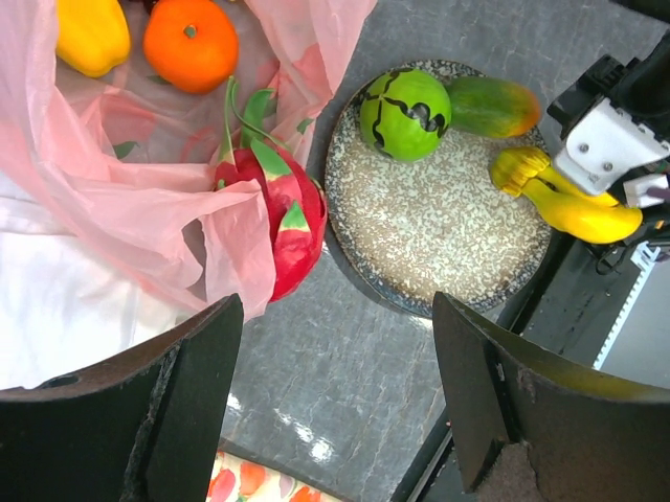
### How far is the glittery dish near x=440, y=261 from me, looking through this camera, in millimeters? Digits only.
435

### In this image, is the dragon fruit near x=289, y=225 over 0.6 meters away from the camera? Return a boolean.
false

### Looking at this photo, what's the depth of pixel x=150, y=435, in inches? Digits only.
3.1

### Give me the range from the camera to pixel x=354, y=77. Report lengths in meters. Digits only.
0.420

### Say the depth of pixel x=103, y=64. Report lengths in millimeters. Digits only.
321

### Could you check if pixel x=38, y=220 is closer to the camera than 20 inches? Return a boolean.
true

